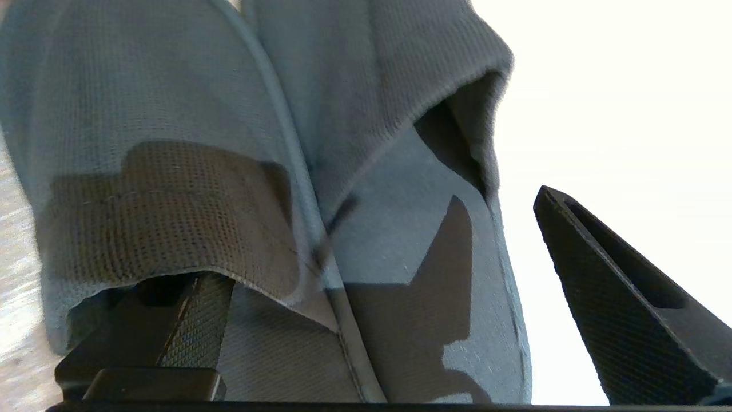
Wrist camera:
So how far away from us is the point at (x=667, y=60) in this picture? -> The picture puts the point at (x=667, y=60) at a depth of 7.4 inches.
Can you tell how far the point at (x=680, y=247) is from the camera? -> The picture puts the point at (x=680, y=247) at a depth of 7.1 inches.
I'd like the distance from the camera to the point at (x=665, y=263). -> The distance from the camera to the point at (x=665, y=263) is 7.1 inches.
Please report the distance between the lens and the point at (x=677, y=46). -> From where the picture was taken, the point at (x=677, y=46) is about 7.4 inches away.
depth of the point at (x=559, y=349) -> The camera depth at the point at (x=559, y=349) is 6.6 inches.
